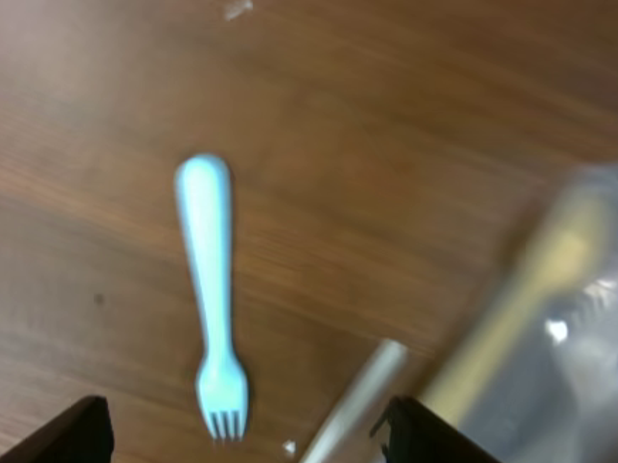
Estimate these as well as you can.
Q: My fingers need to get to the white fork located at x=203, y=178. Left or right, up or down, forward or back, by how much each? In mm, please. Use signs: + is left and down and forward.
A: 24, -5, 153
